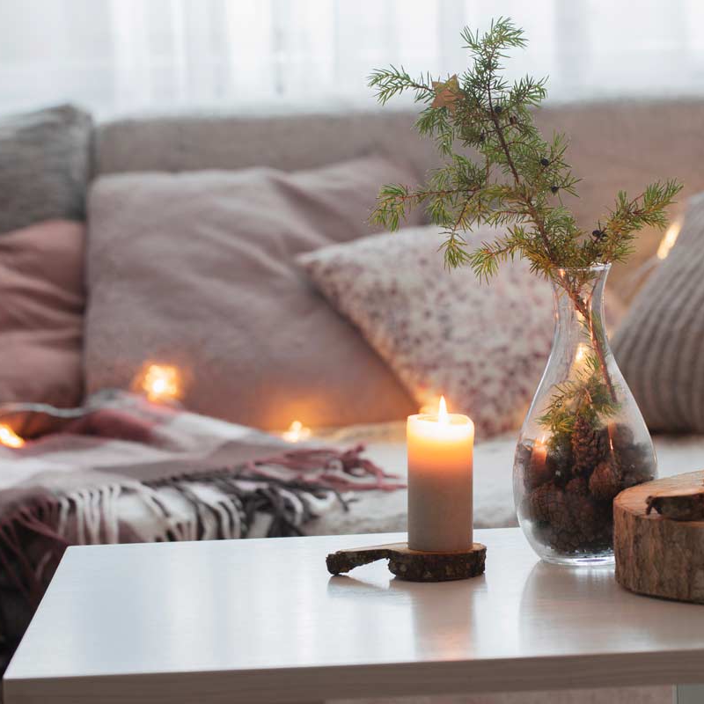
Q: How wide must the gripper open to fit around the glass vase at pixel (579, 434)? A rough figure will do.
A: I'd say 0.1 metres.
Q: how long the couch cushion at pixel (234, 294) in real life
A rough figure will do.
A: close to 0.5 metres
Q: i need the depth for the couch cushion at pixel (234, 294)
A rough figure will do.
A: Its depth is about 2.7 metres.
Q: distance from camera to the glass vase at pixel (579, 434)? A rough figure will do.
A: Estimated at 1.5 metres.
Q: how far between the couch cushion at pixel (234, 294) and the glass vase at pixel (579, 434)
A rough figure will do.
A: roughly 1.3 metres
